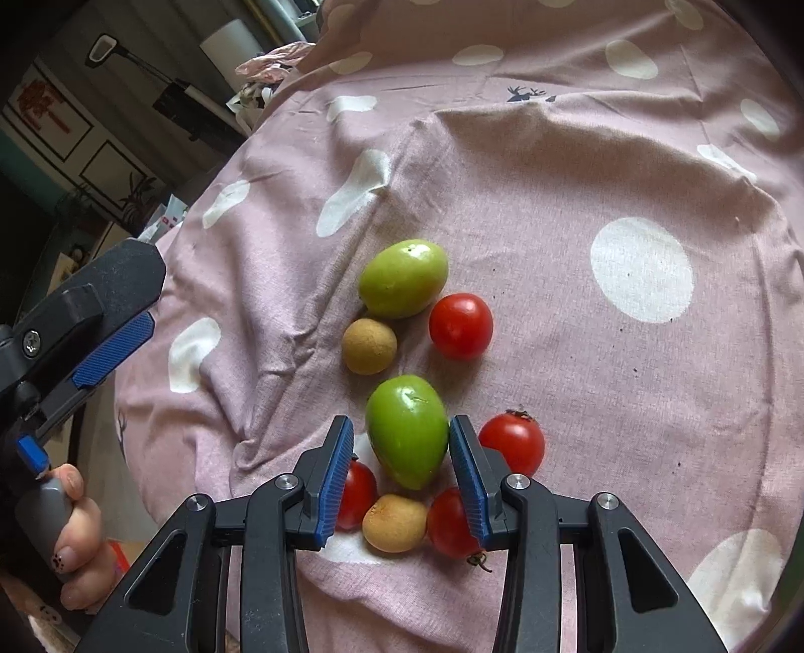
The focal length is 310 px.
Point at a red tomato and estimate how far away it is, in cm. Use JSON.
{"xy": [460, 325], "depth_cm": 12.9}
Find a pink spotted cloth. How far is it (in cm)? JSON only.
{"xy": [577, 166], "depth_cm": 14.9}
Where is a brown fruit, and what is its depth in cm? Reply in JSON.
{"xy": [395, 523], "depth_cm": 10.5}
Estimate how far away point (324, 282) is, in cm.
14.8
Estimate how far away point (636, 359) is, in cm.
11.6
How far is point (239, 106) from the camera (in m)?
0.435
